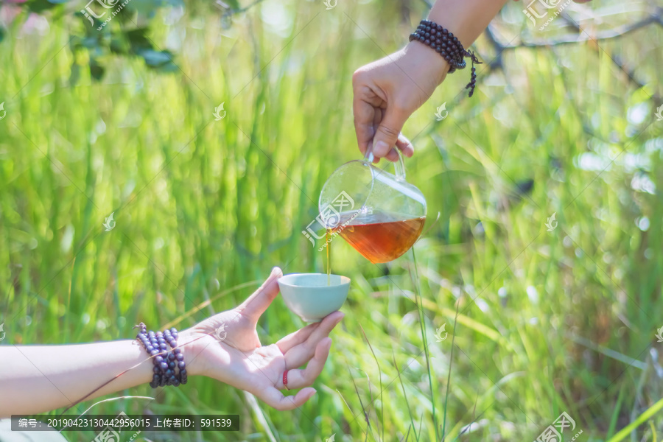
the white ceramic teacup located at x=313, y=294 width estimate: 6.4 cm
longest extent of the dark wooden bead bracelet located at x=446, y=48: 7.9 cm
the glass teapot grasp width: 10.7 cm
depth at the white ceramic teacup located at x=313, y=294: 75.2 cm
direct distance the white ceramic teacup located at x=313, y=294–the glass teapot located at x=373, y=208: 10.3 cm
